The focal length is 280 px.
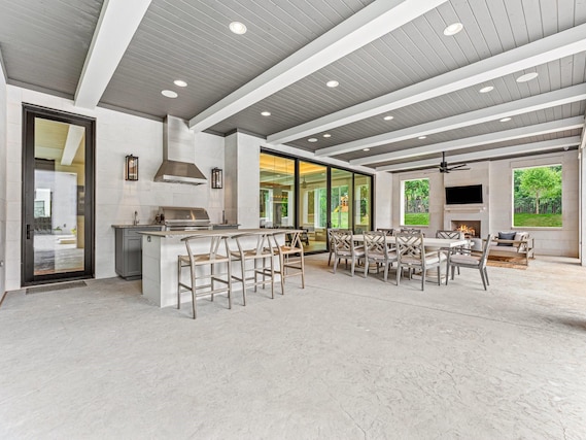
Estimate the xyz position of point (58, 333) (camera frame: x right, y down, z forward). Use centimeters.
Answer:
(-219, 106, 274)

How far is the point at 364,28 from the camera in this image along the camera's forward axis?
8.80 ft

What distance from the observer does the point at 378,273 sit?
548 cm

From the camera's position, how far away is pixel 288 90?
14.9ft

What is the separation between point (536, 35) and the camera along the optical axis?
3.02m

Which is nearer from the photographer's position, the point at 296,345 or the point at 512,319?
the point at 296,345

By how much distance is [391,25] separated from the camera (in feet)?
8.64

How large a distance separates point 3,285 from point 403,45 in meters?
6.07

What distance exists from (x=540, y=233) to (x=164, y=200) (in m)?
10.2

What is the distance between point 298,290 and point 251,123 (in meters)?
3.68

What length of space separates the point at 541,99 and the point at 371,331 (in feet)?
15.7

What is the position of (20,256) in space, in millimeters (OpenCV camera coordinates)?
(-4024, 534, 4353)

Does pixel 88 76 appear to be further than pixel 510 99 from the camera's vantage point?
No

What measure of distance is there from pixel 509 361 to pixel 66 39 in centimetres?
540

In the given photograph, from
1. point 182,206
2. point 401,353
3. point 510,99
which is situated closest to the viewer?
point 401,353

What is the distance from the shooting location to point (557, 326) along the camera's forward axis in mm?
2755

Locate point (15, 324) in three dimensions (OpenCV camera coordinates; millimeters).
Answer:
(-2796, 1053, 2981)

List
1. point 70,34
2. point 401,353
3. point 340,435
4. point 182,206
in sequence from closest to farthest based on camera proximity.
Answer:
point 340,435 → point 401,353 → point 70,34 → point 182,206

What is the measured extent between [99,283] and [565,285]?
7.54 metres

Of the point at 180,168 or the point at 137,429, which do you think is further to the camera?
the point at 180,168

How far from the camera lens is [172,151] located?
5.66m

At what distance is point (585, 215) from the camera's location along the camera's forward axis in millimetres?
6273

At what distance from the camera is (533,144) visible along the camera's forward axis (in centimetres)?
695
